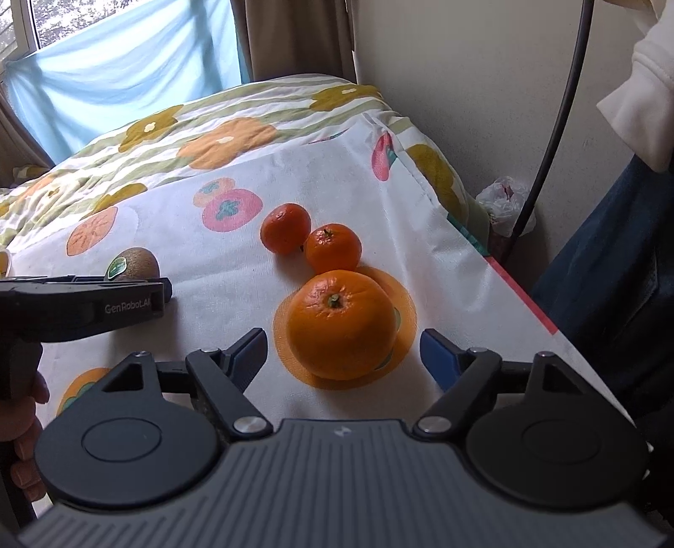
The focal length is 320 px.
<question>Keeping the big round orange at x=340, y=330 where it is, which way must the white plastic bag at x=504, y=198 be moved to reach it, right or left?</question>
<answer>Left</answer>
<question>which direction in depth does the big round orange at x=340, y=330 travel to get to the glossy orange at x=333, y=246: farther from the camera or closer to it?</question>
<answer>Farther</answer>
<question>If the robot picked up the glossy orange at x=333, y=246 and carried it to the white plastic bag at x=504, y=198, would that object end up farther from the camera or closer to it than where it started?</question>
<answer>Farther</answer>
